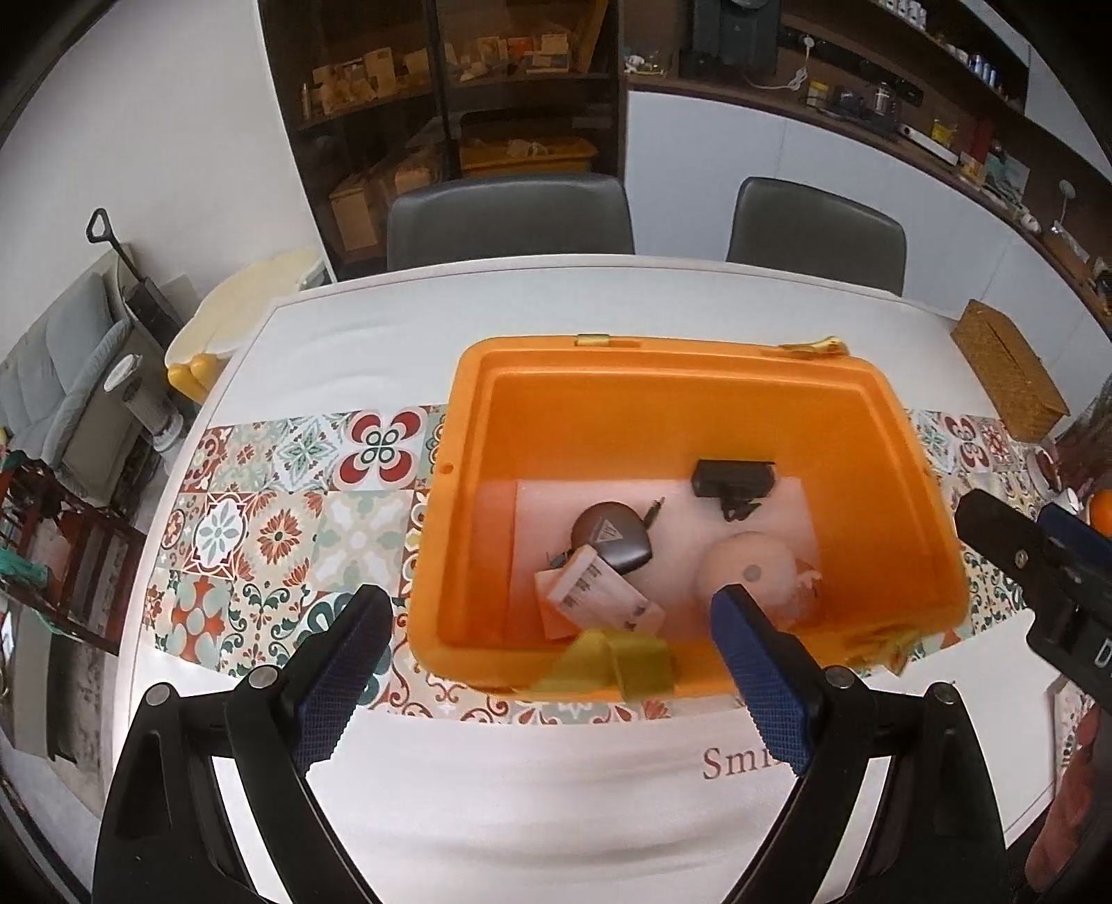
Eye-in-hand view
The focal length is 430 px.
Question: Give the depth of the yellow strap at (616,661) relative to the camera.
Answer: around 142 mm

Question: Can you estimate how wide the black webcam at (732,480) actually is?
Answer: around 49 mm

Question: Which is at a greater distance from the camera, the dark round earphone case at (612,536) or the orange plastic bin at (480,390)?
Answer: the dark round earphone case

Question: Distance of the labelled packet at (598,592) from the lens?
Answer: around 271 mm

